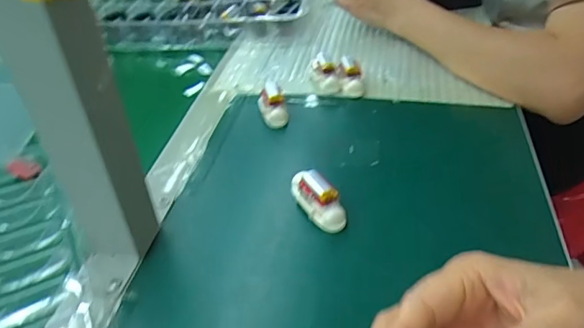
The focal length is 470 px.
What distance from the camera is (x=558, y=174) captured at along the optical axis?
0.743 metres

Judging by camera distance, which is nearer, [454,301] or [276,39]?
[454,301]

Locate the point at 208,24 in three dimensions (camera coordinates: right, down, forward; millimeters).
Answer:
(-111, -185, 625)

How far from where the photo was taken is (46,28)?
0.774ft

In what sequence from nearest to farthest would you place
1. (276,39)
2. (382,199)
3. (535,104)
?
1. (382,199)
2. (535,104)
3. (276,39)

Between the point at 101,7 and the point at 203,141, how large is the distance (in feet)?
1.329

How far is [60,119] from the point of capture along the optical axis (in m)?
0.269

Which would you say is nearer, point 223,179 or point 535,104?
point 223,179

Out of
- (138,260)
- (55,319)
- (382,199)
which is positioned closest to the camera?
(55,319)

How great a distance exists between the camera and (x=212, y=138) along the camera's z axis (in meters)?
0.459

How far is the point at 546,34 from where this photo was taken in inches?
17.68

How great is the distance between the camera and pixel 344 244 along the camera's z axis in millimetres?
353

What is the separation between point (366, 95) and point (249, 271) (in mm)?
250

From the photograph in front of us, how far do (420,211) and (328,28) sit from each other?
353mm

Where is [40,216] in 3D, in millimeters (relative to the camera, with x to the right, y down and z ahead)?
(-202, 42, 377)

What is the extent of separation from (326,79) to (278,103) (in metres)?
0.072

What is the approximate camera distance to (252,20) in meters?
0.605

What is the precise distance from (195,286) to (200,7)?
18.29 inches

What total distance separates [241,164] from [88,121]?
17.6 cm

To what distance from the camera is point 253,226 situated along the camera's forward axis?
14.50 inches

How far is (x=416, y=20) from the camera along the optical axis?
1.775 feet

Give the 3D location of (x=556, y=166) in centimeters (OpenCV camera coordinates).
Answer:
(41.5, 0.4, 73.9)

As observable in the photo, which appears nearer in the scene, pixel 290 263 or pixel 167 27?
pixel 290 263
